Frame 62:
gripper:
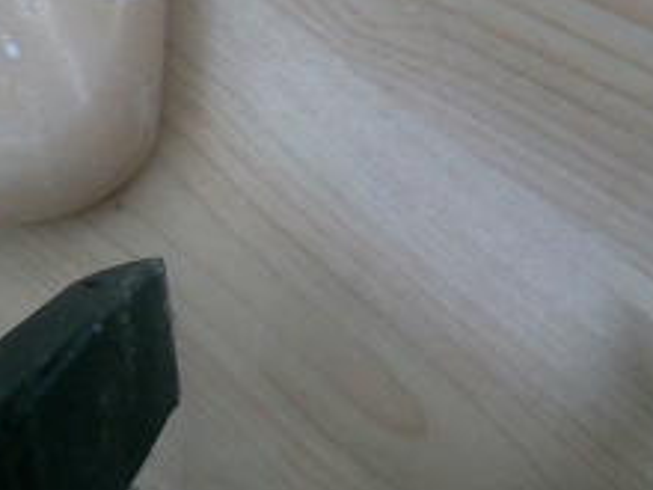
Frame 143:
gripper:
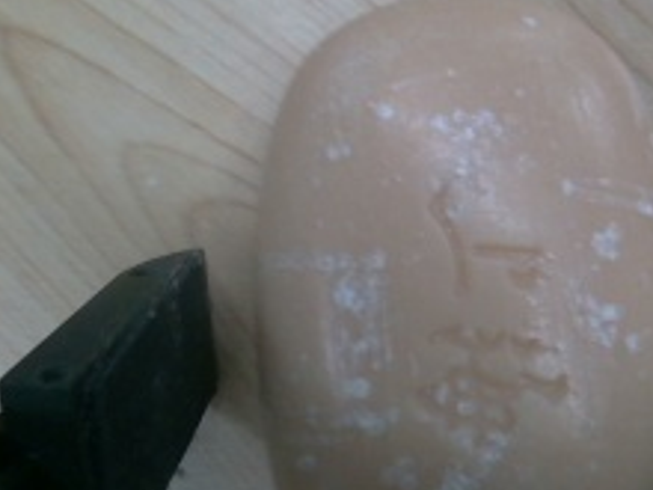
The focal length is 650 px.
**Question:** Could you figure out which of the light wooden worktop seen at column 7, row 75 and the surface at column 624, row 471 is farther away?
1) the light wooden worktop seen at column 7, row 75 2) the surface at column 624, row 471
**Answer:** 1

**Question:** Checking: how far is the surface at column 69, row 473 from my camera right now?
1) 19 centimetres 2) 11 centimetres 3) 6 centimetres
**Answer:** 3

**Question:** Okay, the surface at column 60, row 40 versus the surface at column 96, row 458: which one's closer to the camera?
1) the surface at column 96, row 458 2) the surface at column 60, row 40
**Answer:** 1

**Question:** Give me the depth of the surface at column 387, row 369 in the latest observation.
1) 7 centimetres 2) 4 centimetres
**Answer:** 1

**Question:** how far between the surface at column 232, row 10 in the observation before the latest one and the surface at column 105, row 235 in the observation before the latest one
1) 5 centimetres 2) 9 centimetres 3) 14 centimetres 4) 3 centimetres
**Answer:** 1

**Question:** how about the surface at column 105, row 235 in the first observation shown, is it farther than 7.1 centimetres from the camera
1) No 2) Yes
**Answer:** 2

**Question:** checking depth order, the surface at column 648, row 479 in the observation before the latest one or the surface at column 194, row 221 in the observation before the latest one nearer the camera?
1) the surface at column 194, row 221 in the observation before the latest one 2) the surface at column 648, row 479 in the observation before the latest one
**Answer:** 2

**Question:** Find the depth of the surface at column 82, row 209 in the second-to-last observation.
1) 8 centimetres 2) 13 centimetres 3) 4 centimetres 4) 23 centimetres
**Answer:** 2

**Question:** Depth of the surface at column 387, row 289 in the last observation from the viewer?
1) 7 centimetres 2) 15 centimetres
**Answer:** 1

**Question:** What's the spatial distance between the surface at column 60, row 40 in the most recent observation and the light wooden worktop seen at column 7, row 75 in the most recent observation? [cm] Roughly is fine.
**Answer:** 1 centimetre.

